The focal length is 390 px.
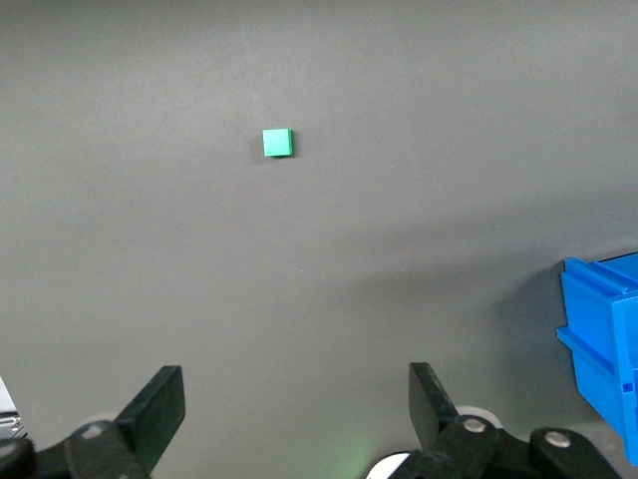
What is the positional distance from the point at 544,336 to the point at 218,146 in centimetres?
59.4

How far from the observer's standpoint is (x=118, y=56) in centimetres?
54.3

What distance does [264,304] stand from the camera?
2.052ft

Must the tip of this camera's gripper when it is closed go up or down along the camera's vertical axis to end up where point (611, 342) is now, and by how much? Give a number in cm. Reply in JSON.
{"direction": "down", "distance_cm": 6.2}

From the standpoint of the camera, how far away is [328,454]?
690 mm

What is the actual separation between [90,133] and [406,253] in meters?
0.509

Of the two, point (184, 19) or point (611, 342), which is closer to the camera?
point (611, 342)

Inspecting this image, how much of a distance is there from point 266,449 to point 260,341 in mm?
214

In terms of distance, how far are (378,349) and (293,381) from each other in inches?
6.10

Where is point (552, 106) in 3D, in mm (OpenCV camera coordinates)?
(324, -193, 539)

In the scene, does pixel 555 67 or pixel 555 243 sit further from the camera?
pixel 555 243

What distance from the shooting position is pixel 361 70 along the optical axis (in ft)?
1.760

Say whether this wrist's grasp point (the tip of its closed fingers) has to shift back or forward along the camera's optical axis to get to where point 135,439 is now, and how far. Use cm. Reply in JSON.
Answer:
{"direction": "back", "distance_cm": 5.0}

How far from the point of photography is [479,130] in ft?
1.804

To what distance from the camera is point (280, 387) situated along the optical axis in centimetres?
66.1

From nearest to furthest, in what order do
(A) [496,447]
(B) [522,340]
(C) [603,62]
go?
(A) [496,447]
(C) [603,62]
(B) [522,340]

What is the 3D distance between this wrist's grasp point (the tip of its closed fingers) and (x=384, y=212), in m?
0.445

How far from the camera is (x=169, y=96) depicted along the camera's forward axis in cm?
55.4

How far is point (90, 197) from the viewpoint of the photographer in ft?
1.947

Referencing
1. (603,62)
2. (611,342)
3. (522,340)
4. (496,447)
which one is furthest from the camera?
(522,340)

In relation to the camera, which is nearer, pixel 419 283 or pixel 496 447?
pixel 496 447

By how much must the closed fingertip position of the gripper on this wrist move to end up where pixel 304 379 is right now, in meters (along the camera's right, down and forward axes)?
(-0.020, 0.169, 0.491)

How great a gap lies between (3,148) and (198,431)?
21.97 inches

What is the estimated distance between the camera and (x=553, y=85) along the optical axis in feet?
1.746

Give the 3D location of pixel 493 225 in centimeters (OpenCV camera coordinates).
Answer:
(25.9, -2.8, 58.1)

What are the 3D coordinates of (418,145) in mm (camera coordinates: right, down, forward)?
(139, -142, 558)

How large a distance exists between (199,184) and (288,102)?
0.180 m
